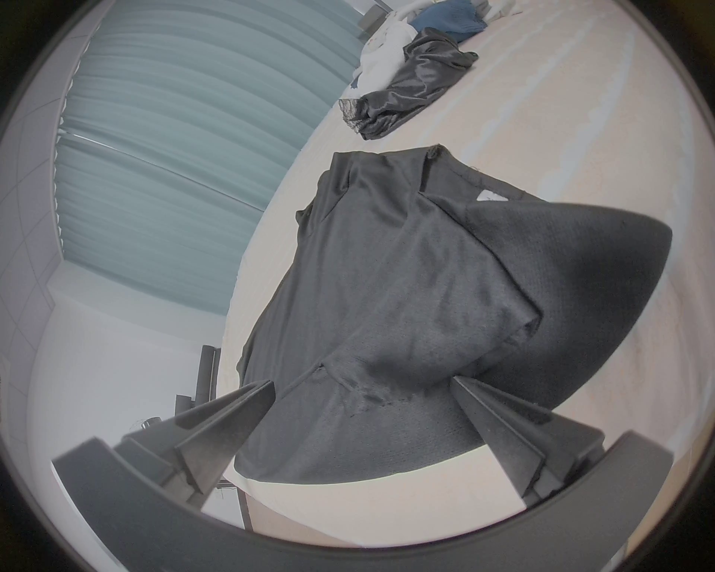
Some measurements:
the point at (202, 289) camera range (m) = 1.781
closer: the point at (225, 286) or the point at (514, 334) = point at (514, 334)
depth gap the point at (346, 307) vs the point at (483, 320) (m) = 0.100
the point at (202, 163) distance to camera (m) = 1.007
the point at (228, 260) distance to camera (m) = 1.657
